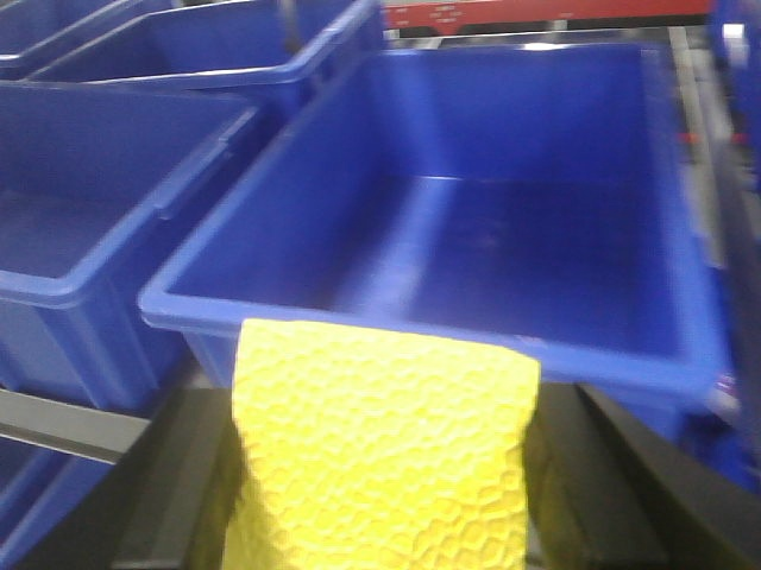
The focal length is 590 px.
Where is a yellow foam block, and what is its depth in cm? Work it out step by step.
Pixel: (382, 436)
Edges: (243, 444), (521, 458)
Size in the image = sqrt((521 - 243)^2 + (458 - 444)^2) = 278 px
Real size ≈ 5.1 cm
Distance = focal length * real size / size in the image = 590 * 5.1 / 278 = 10.8 cm
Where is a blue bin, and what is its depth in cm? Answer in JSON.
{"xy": [112, 172], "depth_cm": 77.7}
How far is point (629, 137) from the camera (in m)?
0.68
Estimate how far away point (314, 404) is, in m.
0.11
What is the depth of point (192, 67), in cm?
103.7
